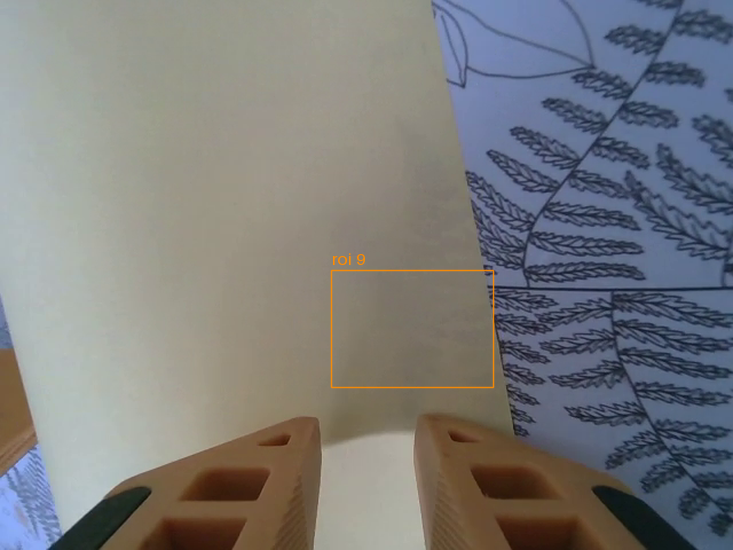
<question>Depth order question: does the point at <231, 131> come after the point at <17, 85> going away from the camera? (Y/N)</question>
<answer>N.</answer>
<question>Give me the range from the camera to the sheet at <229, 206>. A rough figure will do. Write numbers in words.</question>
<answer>Ninety-six millimetres.</answer>
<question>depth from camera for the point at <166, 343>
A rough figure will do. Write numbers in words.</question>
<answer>One hundred twenty-three millimetres.</answer>
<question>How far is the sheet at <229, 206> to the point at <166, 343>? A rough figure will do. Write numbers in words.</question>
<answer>Fifty millimetres.</answer>
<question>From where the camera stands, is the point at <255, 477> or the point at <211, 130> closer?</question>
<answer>The point at <255, 477>.</answer>
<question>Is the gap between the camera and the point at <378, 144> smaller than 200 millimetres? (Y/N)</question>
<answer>Y.</answer>
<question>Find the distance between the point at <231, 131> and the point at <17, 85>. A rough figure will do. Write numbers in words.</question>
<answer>Seventy-eight millimetres.</answer>
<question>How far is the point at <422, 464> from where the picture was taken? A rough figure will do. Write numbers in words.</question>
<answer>Eighty-eight millimetres.</answer>
